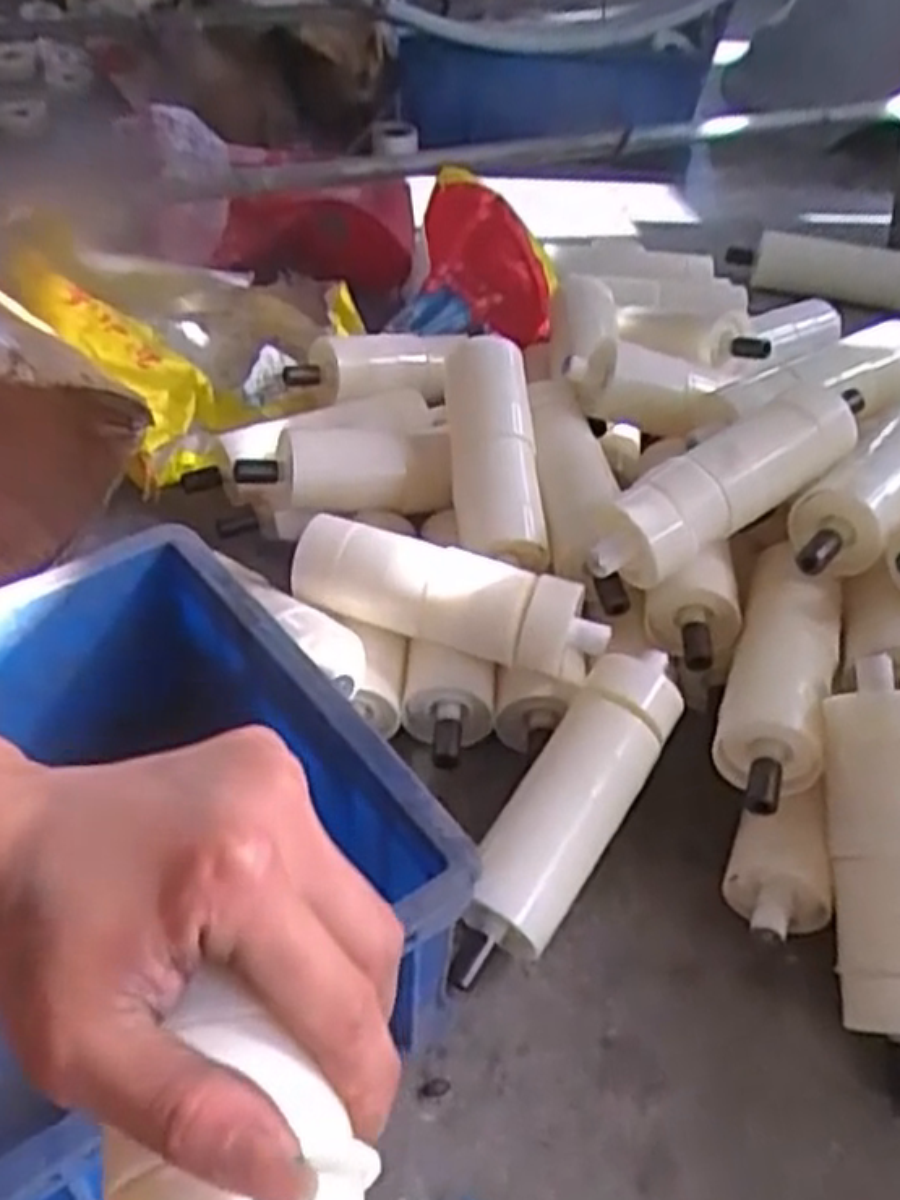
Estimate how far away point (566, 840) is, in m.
0.59
